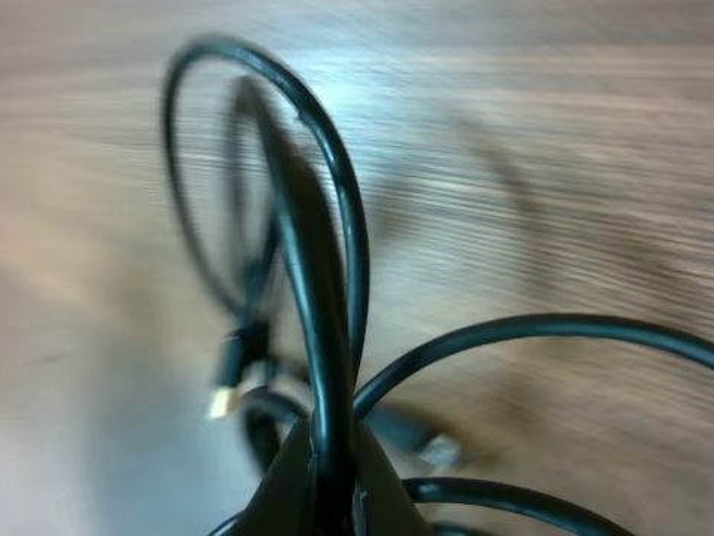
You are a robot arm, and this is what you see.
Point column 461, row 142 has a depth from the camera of 0.155 meters.
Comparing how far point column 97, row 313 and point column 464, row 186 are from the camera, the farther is point column 97, row 313.
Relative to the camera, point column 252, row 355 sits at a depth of 0.194 meters.
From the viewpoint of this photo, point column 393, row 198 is 0.168 meters away.
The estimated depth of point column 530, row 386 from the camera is 0.145 meters.
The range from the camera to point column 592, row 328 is 0.134 meters.
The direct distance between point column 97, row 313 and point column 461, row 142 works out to 0.221 meters.
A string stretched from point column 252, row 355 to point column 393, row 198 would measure 0.085 meters.
